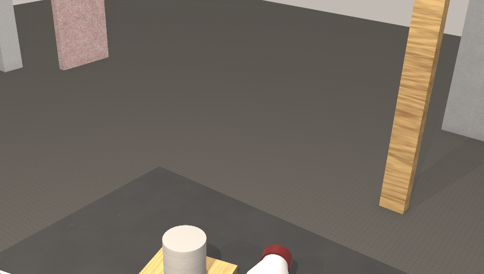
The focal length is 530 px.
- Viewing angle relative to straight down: 64°
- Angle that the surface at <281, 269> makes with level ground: 35°
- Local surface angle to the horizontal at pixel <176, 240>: 0°
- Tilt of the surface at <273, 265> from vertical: 70°
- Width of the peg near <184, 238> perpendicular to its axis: 4.2 centimetres
